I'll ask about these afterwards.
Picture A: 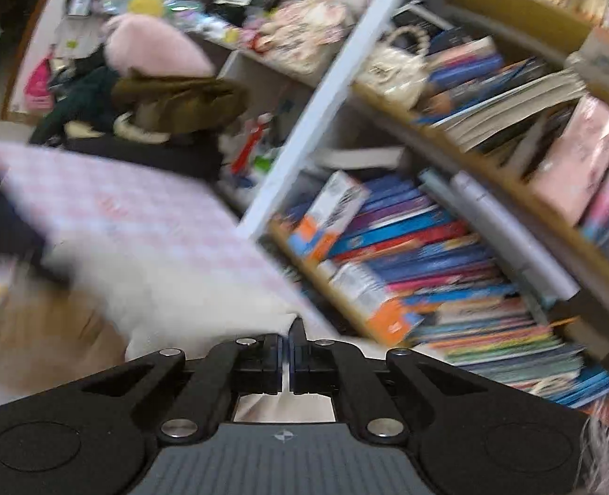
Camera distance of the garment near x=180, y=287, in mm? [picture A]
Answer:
150 mm
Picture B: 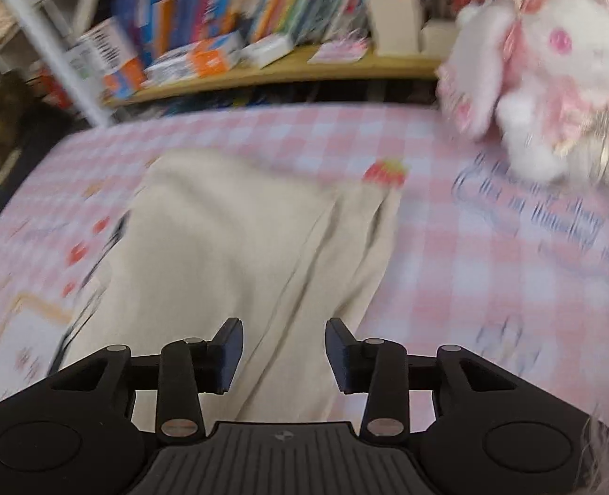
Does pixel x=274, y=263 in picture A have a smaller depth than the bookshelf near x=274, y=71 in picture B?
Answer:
no
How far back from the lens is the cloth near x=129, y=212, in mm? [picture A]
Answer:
467 mm
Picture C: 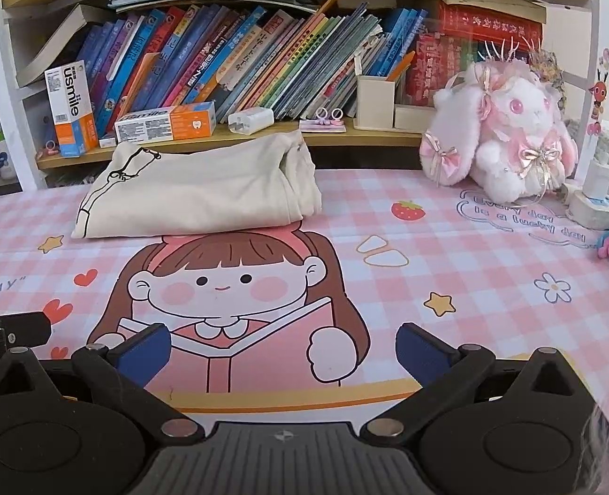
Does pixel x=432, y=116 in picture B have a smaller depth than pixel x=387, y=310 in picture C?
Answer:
no
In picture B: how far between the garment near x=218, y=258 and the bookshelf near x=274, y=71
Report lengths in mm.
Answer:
260 mm
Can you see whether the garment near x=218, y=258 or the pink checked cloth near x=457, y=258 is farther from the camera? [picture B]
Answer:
the garment
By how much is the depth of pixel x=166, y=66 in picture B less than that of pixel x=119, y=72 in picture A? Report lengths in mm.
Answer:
184 mm
